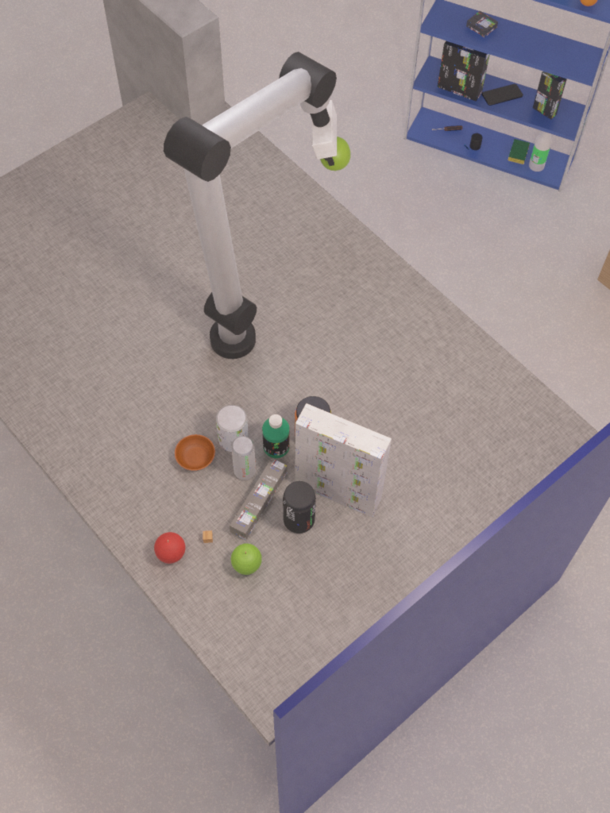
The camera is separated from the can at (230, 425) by 2.52 meters.
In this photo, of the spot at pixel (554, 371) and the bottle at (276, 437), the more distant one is the spot at pixel (554, 371).
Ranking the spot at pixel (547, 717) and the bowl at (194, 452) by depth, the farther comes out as the spot at pixel (547, 717).
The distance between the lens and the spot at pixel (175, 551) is 2.42 meters.
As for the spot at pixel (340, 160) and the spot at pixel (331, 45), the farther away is the spot at pixel (331, 45).
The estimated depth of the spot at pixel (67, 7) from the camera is 4.63 meters.
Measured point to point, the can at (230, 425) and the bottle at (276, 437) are 0.11 meters apart.
